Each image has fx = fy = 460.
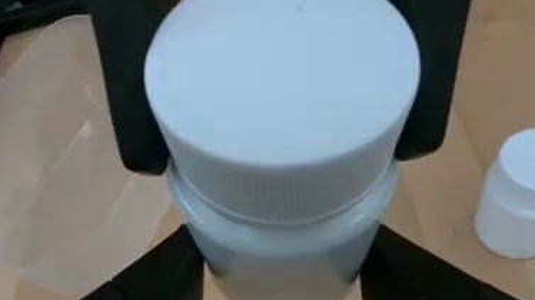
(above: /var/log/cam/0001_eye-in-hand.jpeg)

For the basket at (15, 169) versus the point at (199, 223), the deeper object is the basket at (15, 169).
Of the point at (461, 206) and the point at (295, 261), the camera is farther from the point at (461, 206).
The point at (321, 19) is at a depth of 6.7 centimeters.
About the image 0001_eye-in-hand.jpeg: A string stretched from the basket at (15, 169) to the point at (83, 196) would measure 5.6 centimeters.
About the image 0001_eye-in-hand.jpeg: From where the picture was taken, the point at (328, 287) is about 8.7 centimeters away.
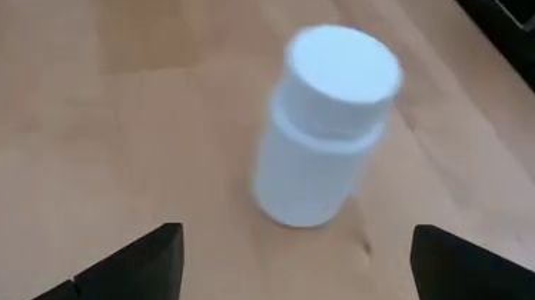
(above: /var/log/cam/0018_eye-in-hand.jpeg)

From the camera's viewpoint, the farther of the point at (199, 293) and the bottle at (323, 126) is the point at (199, 293).
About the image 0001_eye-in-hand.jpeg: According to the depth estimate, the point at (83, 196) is 35.4 centimeters from the camera.
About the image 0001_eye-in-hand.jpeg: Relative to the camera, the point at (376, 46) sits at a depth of 6.4 centimeters.
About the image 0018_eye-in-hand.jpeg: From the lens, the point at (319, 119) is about 16.1 centimeters away.
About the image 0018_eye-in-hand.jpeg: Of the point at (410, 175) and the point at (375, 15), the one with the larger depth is the point at (375, 15).
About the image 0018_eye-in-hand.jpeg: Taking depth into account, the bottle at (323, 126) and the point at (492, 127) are 17.3 centimeters apart.
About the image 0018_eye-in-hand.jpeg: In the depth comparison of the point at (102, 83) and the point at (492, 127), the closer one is the point at (102, 83).
